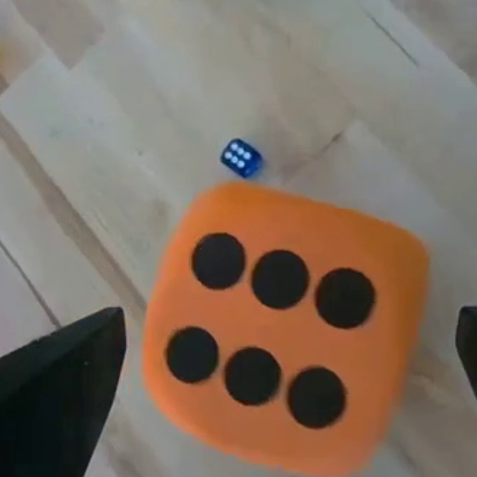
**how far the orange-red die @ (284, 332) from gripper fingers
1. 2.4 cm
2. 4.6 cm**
1. 2.4 cm

